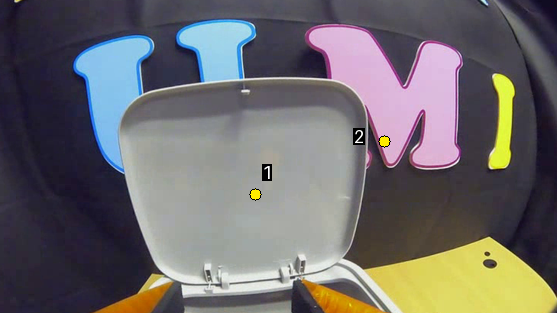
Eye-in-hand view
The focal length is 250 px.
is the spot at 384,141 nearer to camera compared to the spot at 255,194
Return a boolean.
False
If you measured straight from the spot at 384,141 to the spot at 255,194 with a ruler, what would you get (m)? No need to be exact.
0.34m.
